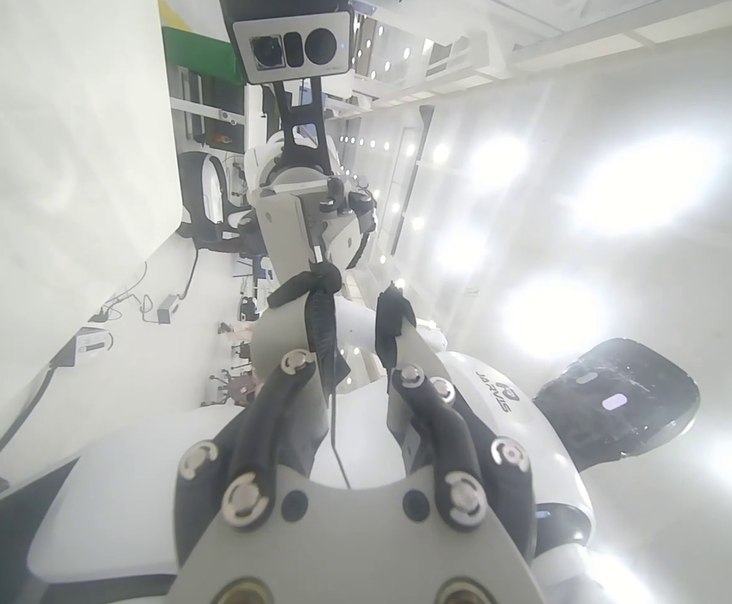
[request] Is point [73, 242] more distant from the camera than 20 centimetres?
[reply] Yes.
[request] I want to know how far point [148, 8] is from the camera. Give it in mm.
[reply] 468
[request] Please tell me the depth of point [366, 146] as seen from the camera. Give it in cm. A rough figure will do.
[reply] 716
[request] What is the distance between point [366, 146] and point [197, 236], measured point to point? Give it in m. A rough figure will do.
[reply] 5.94
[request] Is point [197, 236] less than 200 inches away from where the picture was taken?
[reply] Yes.
